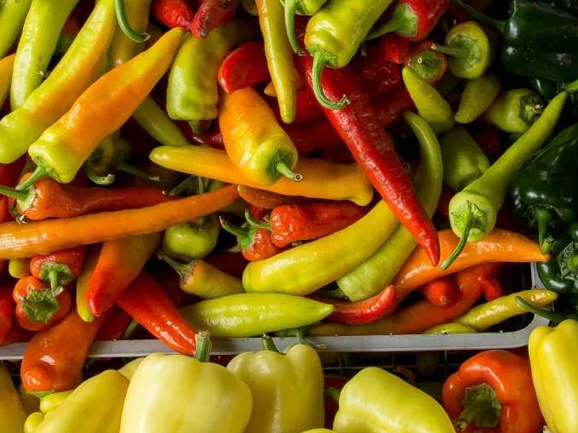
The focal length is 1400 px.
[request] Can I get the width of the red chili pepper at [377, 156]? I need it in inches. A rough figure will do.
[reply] 1 inch.
